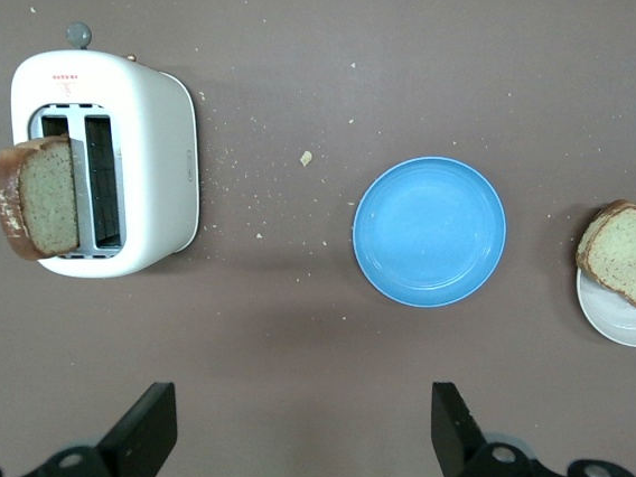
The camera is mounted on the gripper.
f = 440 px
To center on the blue plate seen at (430,220), the arm must translate right.
Relative to my fingers, the slice seen at (31,171) is on my left.
The toaster seen at (125,113) lies to the gripper's left.
